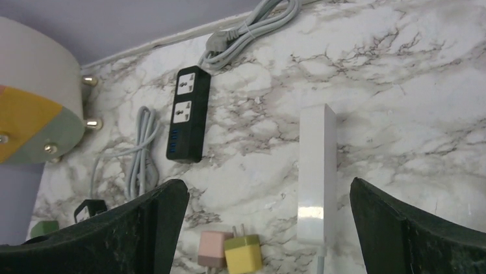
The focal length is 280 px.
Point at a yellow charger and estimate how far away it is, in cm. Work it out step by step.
Position in the image: (242, 246)
Opposite edges: (225, 252), (259, 246)
Apparent size = sqrt((259 - 225)**2 + (252 - 246)**2) = 35 px
Real size ~ 4.5 cm
Distance = focal length * real size / apparent size = 280 * 4.5 / 35 = 36.0 cm
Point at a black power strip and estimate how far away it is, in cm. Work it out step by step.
Position in the image: (188, 120)
Opposite edges: (183, 161), (195, 65)
Apparent size = sqrt((195 - 183)**2 + (161 - 65)**2) = 97 px
Real size ~ 16.0 cm
Distance = focal length * real size / apparent size = 280 * 16.0 / 97 = 46.2 cm
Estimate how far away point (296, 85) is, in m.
0.404
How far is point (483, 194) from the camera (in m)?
0.277
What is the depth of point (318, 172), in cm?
30.8
